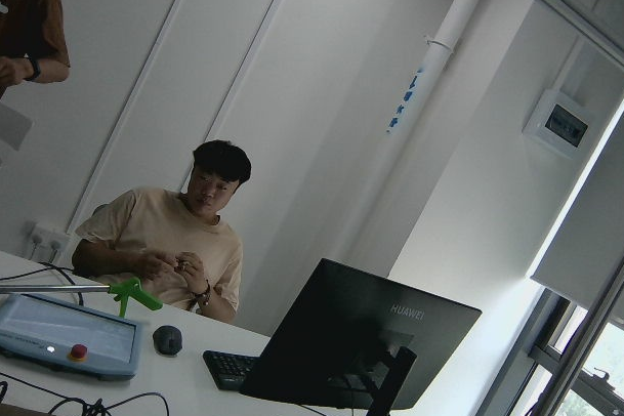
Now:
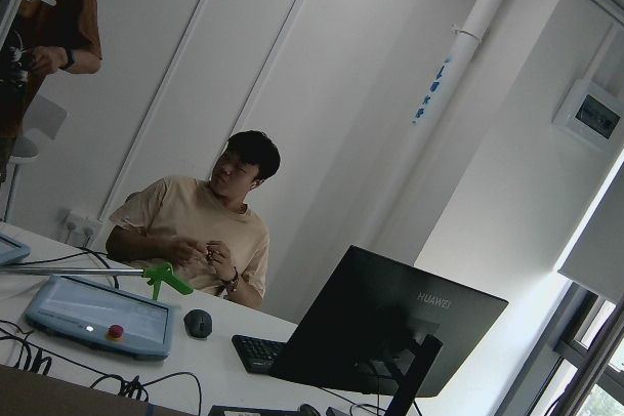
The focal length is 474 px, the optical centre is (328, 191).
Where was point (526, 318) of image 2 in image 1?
[500, 324]
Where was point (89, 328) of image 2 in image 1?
[50, 348]
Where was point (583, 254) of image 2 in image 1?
[555, 260]
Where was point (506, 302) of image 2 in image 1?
[480, 311]
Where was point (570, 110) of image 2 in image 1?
[539, 119]
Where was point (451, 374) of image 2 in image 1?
[426, 385]
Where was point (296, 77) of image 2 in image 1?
[270, 86]
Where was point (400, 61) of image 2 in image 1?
[373, 71]
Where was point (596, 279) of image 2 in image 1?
[568, 284]
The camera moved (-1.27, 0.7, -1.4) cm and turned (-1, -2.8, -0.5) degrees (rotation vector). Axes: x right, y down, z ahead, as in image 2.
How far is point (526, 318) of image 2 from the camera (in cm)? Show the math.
In image 1: (500, 324)
Lens distortion: small
Without the rotation = (500, 324) rotated by (1, 2.8, 0.5) degrees = (525, 319)
Shift in x = 525 - 526 = -1 px, too small to triangulate
Depth ≈ 254.8 cm
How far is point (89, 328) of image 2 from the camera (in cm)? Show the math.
In image 1: (50, 348)
Lens distortion: small
Without the rotation = (50, 348) rotated by (1, 2.8, 0.5) degrees = (80, 333)
Shift in x = 80 - 89 = -9 px, too small to triangulate
Depth ≈ 98.4 cm
